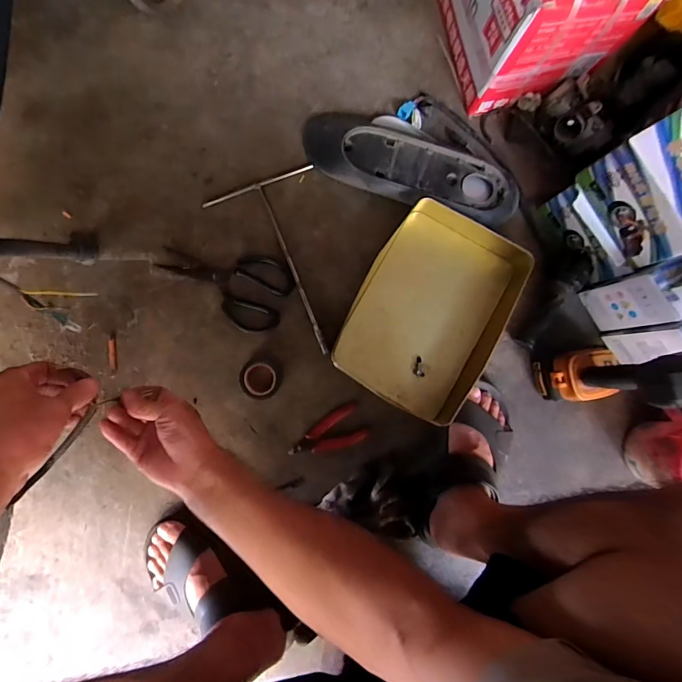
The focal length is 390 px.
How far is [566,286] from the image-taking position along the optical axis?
67.1 centimetres

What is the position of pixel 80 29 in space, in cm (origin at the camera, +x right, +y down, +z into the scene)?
(-45.9, -54.7, 64.4)

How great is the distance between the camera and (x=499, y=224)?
688 mm

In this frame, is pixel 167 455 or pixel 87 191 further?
pixel 87 191

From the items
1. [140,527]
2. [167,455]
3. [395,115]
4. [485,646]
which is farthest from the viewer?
[395,115]

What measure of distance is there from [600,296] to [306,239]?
1.634 ft

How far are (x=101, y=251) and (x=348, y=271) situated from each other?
409mm

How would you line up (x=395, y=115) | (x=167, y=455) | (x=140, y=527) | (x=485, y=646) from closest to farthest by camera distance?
(x=485, y=646) < (x=167, y=455) < (x=140, y=527) < (x=395, y=115)

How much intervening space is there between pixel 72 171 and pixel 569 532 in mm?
817

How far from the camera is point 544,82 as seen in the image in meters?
0.663

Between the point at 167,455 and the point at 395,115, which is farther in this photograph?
the point at 395,115

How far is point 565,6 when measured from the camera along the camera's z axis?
509mm

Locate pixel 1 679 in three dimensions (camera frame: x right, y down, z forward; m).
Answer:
(-0.499, 0.494, 0.565)

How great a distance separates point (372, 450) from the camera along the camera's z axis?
0.644 meters

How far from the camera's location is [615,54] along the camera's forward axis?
66.5cm

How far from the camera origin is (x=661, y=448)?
0.636 metres

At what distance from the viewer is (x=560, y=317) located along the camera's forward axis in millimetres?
688

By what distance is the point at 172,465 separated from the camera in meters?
0.393

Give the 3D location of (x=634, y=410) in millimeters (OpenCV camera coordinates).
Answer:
(480, 112, 682)

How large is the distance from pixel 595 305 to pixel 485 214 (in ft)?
0.802

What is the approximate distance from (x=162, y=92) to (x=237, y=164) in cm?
18.6

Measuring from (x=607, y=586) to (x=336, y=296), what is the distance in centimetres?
47.9

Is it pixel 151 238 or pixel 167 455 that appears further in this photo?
pixel 151 238
